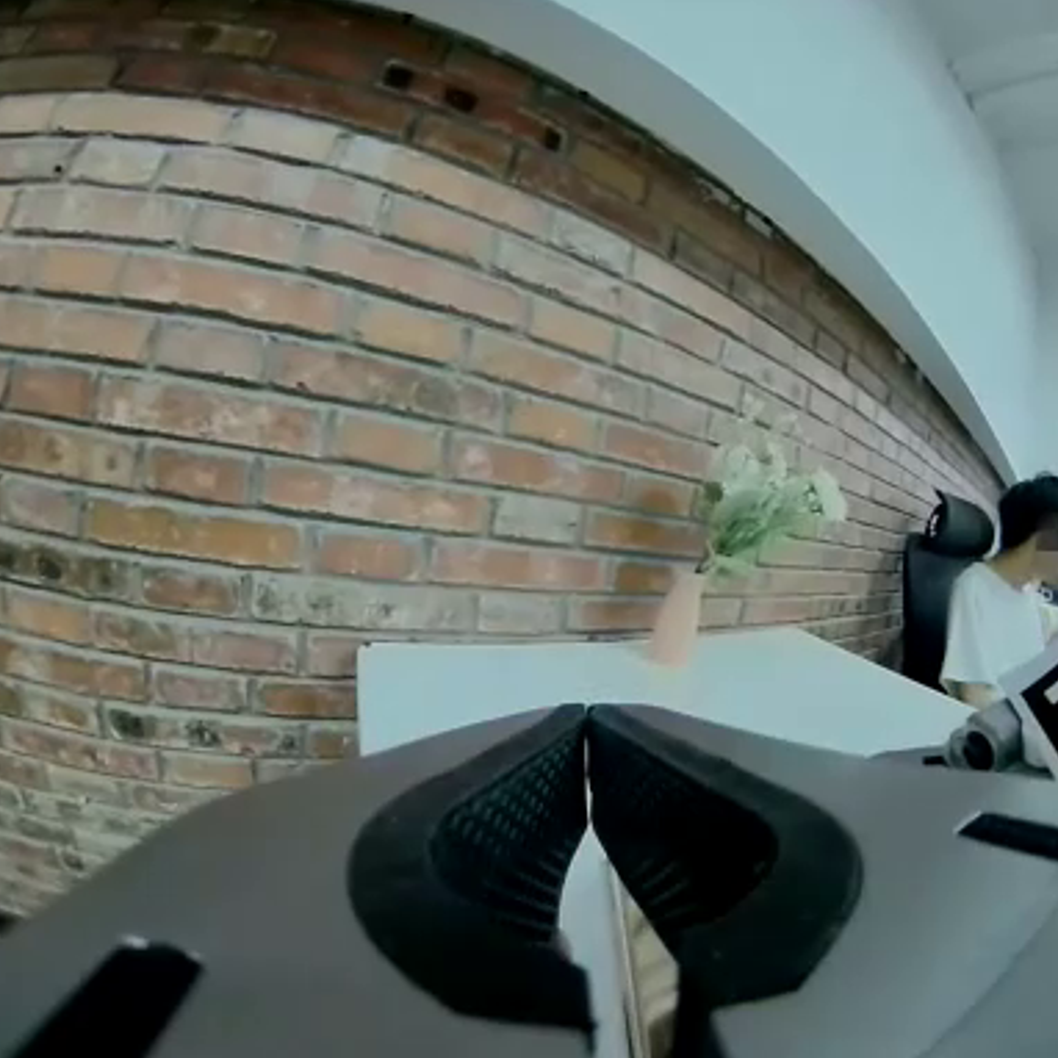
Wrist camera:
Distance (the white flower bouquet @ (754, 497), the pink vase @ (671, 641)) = 0.213 m
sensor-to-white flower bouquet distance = 0.481 m
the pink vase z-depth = 0.525 m
